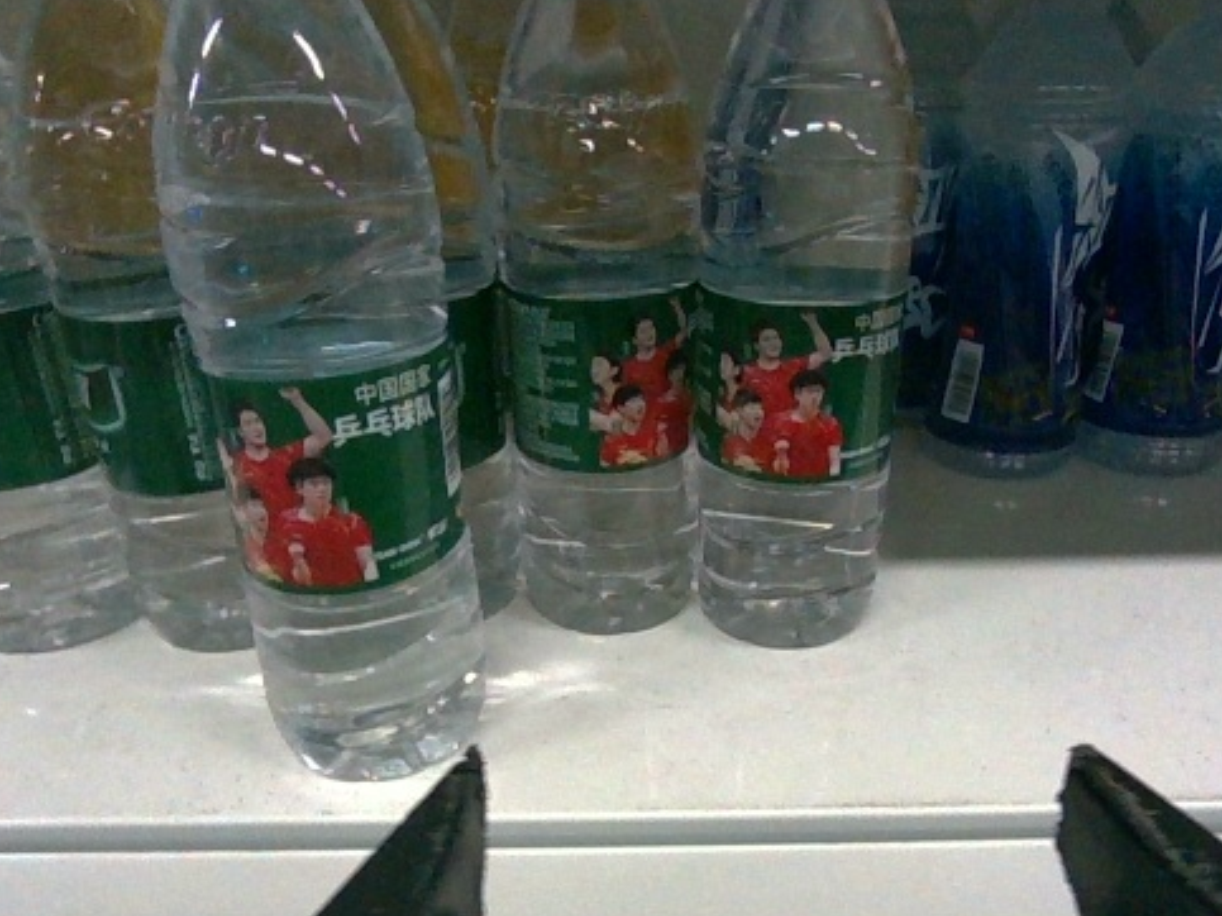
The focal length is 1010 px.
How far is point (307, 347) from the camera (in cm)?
22.2
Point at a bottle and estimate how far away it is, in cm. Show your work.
Pixel: (297, 183)
Endpoints: (210, 376), (444, 324)
Span in pixels = sqrt((444 - 210)**2 + (376 - 324)**2) = 240 px
True span ~ 5.4 cm
Distance from the camera = focal length * true span / span in pixels = 1010 * 5.4 / 240 = 22.7 cm
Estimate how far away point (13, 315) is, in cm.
29.1
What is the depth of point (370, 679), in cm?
26.4
